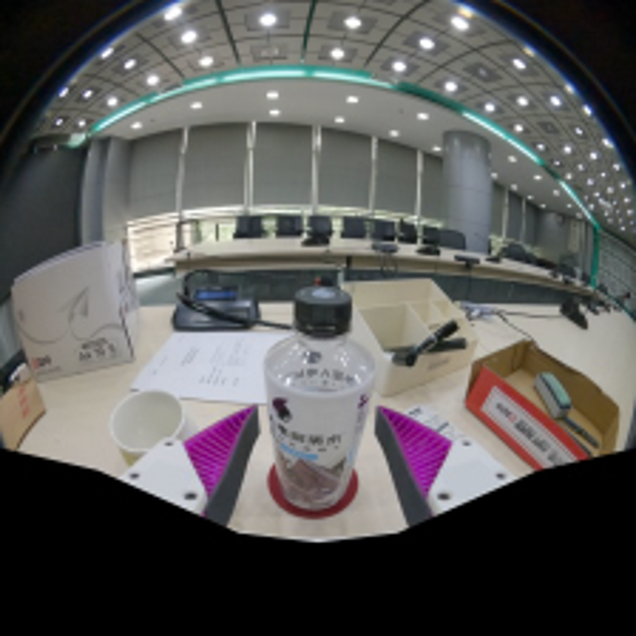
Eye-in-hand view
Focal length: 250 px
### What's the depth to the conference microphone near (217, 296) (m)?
0.55 m.

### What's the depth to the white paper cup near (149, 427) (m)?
0.19 m.

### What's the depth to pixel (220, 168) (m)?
3.99 m.

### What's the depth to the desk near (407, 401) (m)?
0.33 m.

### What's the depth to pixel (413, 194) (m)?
5.29 m.

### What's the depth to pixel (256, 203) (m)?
4.52 m.

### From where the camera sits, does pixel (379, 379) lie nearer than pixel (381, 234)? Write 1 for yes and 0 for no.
1

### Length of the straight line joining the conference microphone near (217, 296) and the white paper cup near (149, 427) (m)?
0.40 m.

